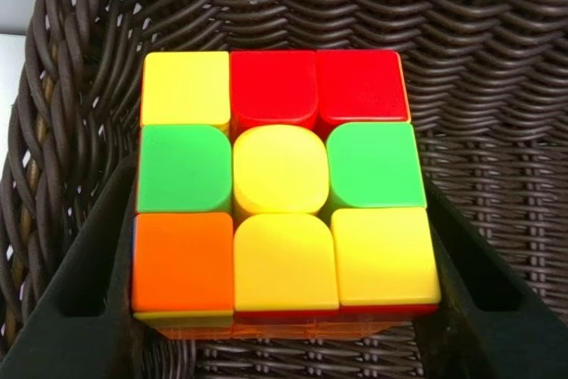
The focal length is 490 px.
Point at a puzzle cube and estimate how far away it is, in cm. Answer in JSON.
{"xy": [279, 185], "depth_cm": 9.8}
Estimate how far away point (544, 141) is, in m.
0.193
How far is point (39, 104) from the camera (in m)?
0.112
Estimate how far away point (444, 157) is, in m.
0.197
